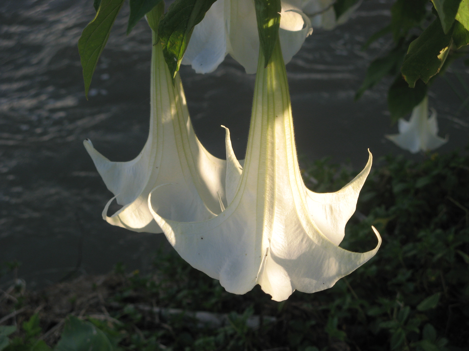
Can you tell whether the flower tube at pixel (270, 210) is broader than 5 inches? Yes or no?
yes
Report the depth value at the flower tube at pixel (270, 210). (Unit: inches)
The estimated depth of the flower tube at pixel (270, 210) from the camera is 17.4 inches.
